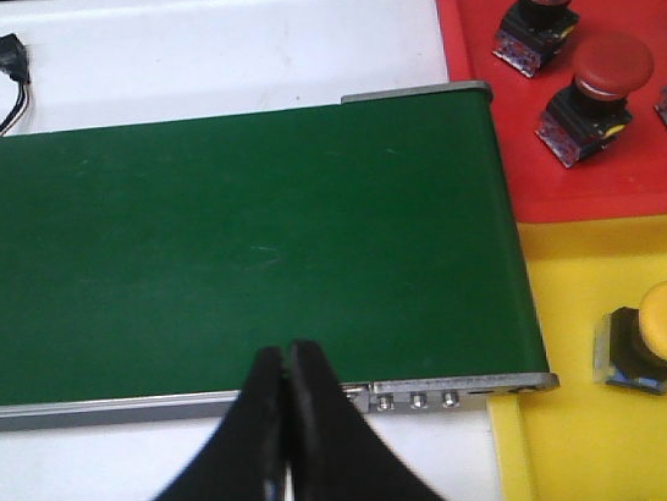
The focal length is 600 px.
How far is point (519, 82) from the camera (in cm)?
40.0
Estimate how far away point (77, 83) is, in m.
0.442
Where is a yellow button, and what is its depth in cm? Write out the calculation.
Position in the image: (661, 321)
Opposite edges: (659, 284), (659, 356)
Span in pixels = 356 − 284 = 72 px
True span ≈ 3.1 cm
Distance from the camera = focal length × true span ÷ span in pixels = 600 × 3.1 ÷ 72 = 25.8 cm
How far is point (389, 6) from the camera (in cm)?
44.2
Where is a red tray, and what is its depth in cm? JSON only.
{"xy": [551, 183], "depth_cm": 36.7}
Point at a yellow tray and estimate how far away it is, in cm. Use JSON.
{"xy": [594, 365], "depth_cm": 31.8}
